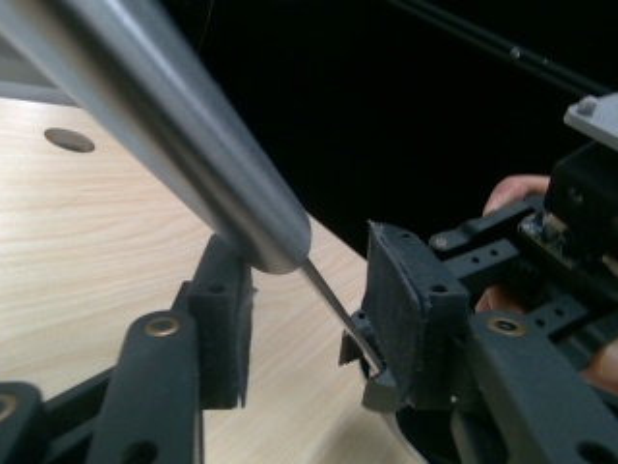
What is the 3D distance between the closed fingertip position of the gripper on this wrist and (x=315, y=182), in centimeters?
122.2

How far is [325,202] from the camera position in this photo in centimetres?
132.1

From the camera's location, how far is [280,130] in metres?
1.342

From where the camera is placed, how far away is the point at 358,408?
0.307 metres

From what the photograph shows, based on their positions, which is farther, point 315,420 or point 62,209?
point 62,209

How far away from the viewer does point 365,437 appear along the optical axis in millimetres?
287

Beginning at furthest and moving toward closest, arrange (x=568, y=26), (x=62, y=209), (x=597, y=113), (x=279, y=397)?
(x=568, y=26), (x=62, y=209), (x=279, y=397), (x=597, y=113)

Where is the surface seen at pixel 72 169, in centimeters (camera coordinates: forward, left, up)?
(36.6, 21.8, 5.8)

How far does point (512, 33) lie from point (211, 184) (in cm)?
116.2

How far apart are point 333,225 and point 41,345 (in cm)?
113.5

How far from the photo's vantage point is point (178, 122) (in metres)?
0.059

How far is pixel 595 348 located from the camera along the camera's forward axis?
0.522 ft

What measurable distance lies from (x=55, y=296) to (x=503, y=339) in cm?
25.8

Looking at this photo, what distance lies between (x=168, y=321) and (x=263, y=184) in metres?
0.036

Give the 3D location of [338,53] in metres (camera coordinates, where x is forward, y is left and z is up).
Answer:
(1.209, -0.083, 0.511)

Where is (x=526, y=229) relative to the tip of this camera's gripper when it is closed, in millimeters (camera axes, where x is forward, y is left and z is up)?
(82, -97, 9)

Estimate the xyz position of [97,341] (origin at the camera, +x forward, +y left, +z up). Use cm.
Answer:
(23.5, 12.4, -6.4)

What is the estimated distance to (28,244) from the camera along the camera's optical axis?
0.871ft

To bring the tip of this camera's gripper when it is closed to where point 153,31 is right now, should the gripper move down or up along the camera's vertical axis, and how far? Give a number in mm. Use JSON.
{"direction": "up", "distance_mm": 34}

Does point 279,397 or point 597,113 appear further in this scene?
point 279,397

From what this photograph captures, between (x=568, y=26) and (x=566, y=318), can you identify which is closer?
(x=566, y=318)

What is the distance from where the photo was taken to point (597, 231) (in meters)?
0.171

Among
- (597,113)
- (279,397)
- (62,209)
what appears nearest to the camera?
(597,113)

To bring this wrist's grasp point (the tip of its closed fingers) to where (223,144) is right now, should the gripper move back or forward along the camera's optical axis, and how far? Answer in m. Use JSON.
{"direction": "back", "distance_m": 0.048}

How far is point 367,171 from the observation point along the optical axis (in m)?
1.241

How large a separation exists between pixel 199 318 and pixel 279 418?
0.213 m

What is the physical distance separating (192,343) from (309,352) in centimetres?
27.7
